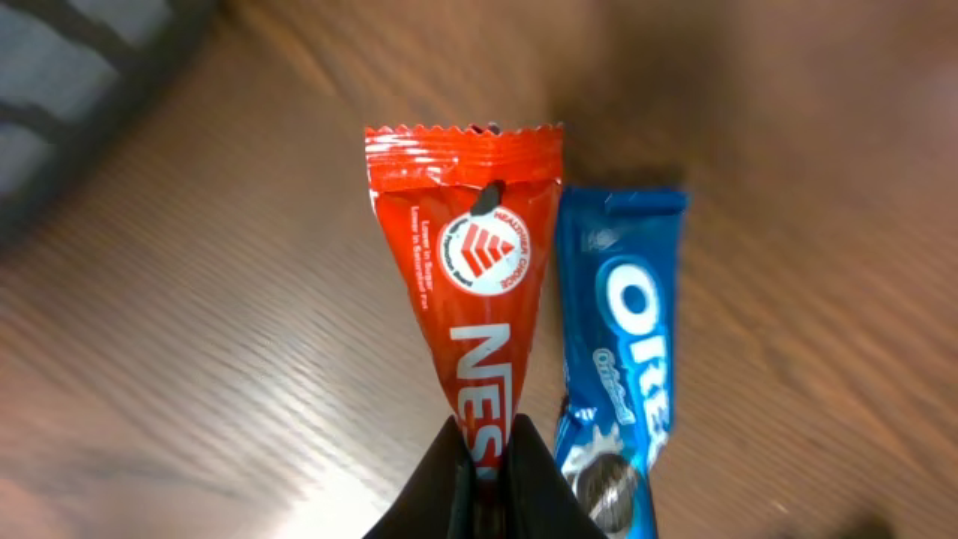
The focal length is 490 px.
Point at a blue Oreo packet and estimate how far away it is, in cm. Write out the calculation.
Position in the image: (620, 225)
Endpoints: (565, 359), (672, 366)
Size in the image = √((672 - 565)² + (366 - 359)²) = 107 px
Real size ≈ 4.7 cm
Distance = focal length × real size / size in the image = 490 × 4.7 / 107 = 21.5 cm
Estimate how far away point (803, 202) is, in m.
0.24
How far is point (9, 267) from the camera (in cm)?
21.9
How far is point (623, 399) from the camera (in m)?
0.22
